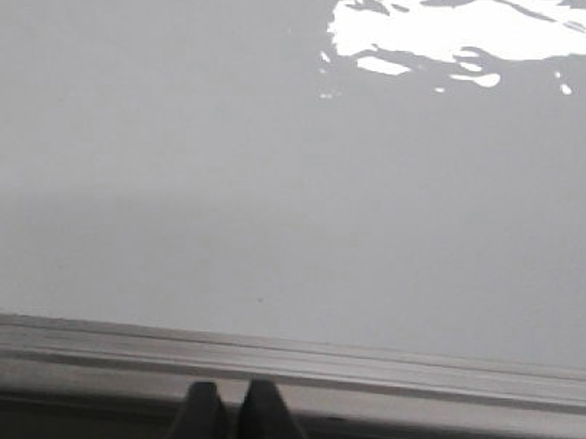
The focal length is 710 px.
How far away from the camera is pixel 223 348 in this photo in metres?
0.187

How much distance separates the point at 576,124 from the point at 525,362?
6.5 cm

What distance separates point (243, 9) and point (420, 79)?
0.053 metres

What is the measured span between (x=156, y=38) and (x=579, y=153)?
0.119 m

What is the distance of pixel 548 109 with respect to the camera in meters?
0.201

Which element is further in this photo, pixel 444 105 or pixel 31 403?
pixel 444 105

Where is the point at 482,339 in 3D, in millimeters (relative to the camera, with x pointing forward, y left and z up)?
(191, -49, -31)

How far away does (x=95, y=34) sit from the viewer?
0.202 meters

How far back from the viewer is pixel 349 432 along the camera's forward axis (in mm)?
180

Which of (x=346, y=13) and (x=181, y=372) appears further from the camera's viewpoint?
(x=346, y=13)

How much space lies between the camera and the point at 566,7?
20.6cm

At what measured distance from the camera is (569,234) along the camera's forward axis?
7.69 inches

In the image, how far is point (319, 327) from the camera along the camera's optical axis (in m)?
0.191

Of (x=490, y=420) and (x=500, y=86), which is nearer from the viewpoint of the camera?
(x=490, y=420)

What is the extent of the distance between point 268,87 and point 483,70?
0.059 metres

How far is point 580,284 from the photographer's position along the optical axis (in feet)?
0.634

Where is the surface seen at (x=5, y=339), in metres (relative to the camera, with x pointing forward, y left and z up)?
(0.185, 0.076, -0.032)

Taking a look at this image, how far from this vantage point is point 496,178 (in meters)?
0.198

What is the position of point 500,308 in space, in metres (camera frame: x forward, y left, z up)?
(0.192, -0.054, -0.023)

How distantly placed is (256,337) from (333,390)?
0.024 meters

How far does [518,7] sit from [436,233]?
0.067m
